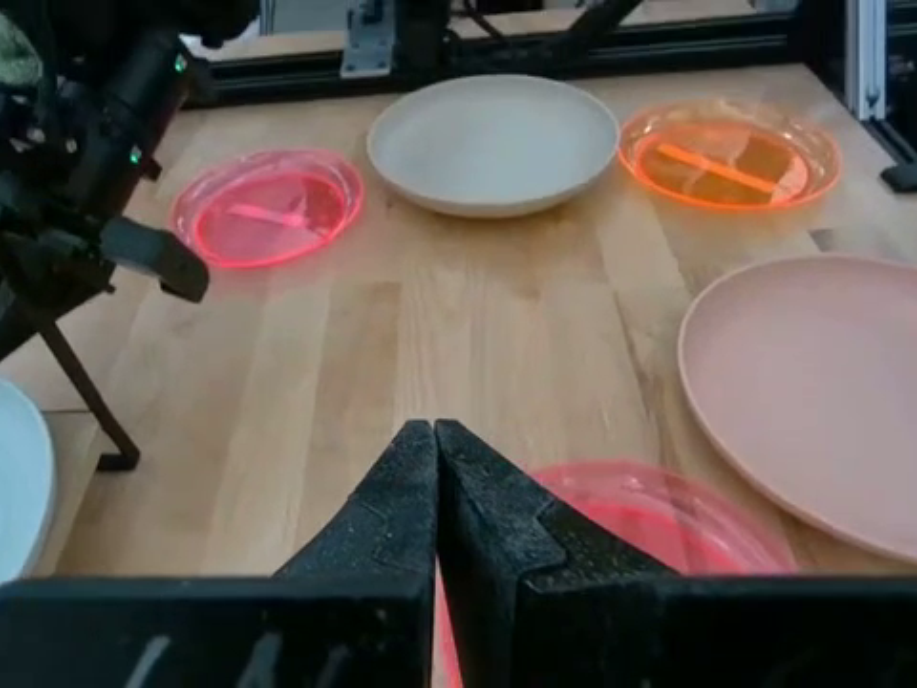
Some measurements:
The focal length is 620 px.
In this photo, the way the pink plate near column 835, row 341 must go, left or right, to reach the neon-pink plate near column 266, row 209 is left.
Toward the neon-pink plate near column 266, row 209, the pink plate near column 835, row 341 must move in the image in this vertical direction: up.
